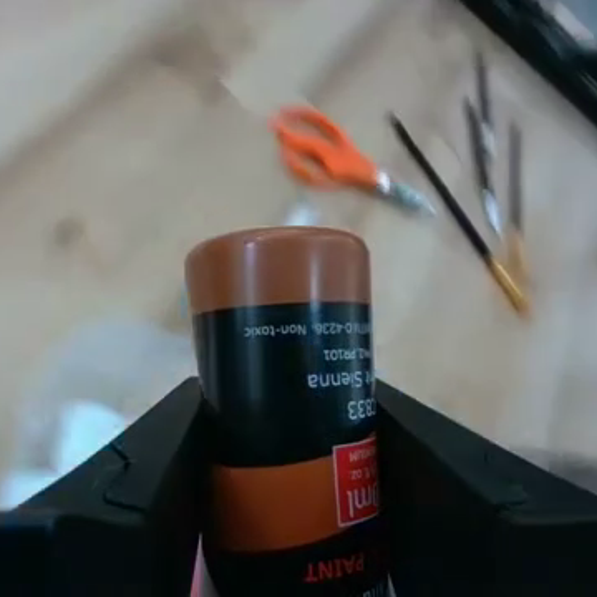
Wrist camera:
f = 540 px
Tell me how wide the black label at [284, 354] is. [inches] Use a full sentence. Measured across, the black label at [284, 354] comes to 1.1 in.
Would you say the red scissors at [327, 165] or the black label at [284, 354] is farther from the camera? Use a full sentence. Depth comparison of the red scissors at [327, 165] and the black label at [284, 354]: the farther is the red scissors.
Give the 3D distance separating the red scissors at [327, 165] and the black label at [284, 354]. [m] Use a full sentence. Going straight from the red scissors at [327, 165] to the black label at [284, 354] covers 0.295 m.
